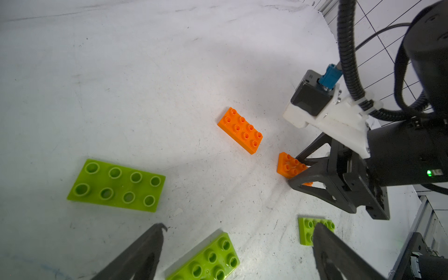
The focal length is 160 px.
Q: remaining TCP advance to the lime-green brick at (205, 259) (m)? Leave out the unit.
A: 0.021
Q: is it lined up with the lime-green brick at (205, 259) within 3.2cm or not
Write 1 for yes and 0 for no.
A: 0
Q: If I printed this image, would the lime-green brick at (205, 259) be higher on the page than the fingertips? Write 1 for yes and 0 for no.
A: 0
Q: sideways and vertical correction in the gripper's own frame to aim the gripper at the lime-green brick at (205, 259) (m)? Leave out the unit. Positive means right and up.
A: (-0.022, -0.071)
